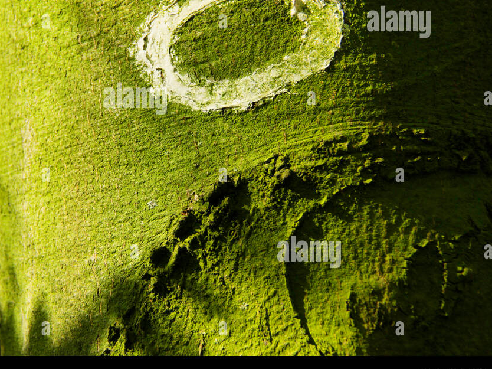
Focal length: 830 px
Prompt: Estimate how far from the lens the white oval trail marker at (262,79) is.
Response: 19.4 inches

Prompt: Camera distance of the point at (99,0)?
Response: 20.6 inches

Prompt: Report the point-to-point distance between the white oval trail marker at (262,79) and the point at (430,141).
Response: 4.0 inches

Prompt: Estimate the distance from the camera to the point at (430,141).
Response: 18.9 inches

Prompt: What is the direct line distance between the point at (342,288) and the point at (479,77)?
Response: 6.0 inches

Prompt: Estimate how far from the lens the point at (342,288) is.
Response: 18.5 inches

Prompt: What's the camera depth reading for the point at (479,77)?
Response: 19.6 inches

